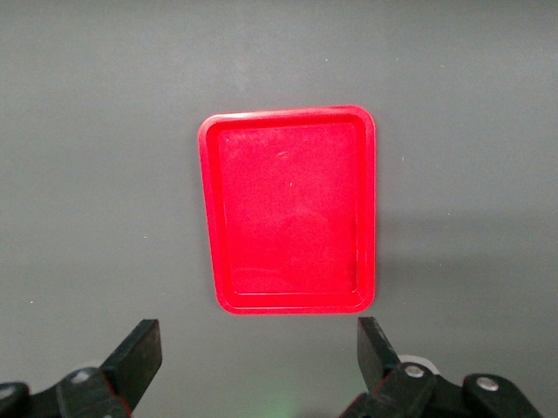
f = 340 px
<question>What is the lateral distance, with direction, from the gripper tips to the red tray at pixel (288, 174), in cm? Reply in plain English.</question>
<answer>Compared with the fingertips, the red tray at pixel (288, 174) sits off to the side by 2.0 centimeters to the right.</answer>
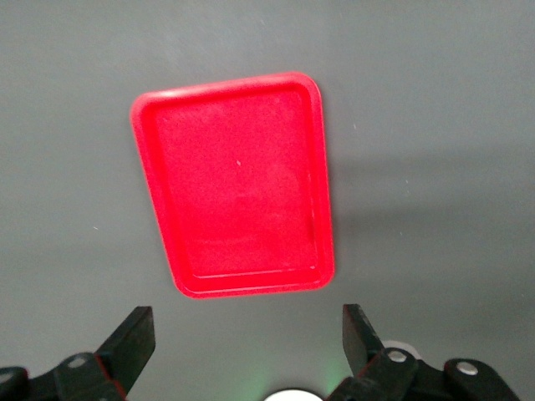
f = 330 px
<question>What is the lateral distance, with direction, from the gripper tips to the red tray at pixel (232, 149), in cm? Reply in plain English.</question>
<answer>Compared with the fingertips, the red tray at pixel (232, 149) sits off to the side by 4.6 centimeters to the left.</answer>
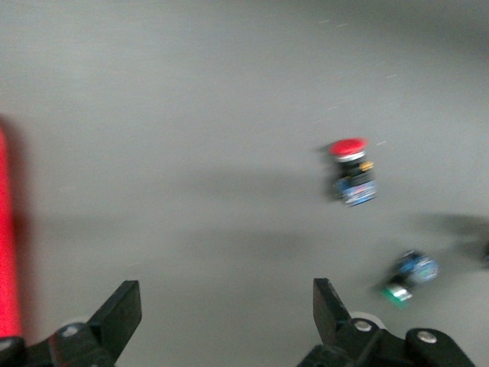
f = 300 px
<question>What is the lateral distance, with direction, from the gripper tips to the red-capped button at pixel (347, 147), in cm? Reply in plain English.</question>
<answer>Compared with the fingertips, the red-capped button at pixel (347, 147) sits off to the side by 13.0 centimeters to the right.</answer>
